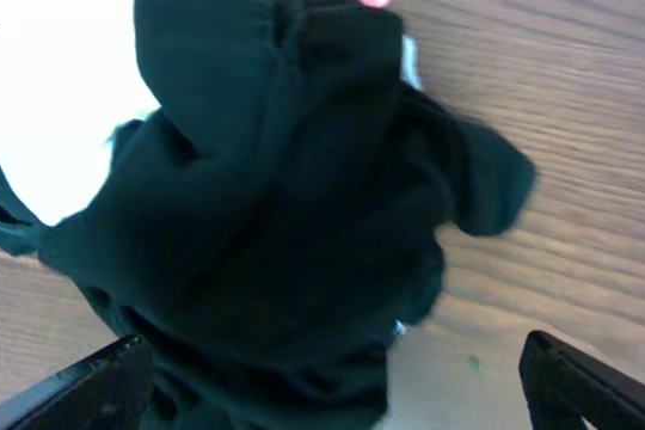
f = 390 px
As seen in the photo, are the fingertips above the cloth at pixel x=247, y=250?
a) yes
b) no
b
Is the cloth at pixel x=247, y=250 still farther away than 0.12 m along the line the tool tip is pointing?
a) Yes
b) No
b
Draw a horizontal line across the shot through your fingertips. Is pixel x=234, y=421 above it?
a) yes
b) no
b
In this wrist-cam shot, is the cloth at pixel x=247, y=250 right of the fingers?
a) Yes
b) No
b
